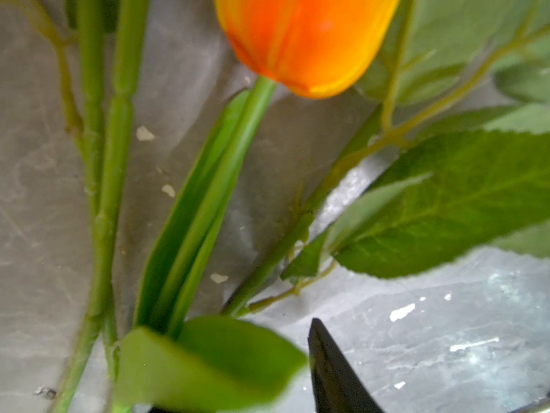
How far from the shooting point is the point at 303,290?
0.101m

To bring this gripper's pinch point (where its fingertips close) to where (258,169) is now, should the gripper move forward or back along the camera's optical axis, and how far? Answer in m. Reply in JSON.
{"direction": "back", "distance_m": 0.019}

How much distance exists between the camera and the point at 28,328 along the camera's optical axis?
3.58 inches

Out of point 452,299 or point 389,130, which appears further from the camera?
point 452,299

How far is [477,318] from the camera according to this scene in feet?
0.401

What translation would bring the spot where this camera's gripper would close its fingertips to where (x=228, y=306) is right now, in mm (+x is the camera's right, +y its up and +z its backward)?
(-15, 8, -2)

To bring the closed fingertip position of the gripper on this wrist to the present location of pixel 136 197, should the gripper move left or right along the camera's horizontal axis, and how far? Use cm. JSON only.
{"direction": "left", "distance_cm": 4.1}

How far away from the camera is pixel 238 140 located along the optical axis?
65 millimetres

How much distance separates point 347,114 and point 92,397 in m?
0.168

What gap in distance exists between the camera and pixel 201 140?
0.071 m

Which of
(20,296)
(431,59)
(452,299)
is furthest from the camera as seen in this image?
(452,299)

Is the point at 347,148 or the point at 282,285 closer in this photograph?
the point at 347,148

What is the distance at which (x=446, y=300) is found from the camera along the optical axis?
0.114m

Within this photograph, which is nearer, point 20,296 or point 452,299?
point 20,296

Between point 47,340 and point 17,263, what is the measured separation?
1.51 inches

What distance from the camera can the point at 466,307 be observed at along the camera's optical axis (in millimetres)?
118

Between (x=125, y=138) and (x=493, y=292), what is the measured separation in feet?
0.543

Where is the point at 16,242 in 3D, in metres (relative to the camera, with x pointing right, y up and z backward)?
(-0.091, -0.012, -0.076)

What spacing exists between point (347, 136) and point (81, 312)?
121 millimetres

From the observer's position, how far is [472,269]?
108mm

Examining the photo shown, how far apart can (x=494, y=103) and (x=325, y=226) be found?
0.205 feet

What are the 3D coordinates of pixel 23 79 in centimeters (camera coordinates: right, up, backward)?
(-6.9, 3.3, -5.8)

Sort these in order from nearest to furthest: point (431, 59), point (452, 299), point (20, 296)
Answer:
point (431, 59) → point (20, 296) → point (452, 299)

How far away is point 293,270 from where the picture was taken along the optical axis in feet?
0.295

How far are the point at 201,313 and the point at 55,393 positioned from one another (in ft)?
0.283

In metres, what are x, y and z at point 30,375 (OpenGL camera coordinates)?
(-0.113, -0.073, -0.101)

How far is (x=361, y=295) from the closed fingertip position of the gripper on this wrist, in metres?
0.046
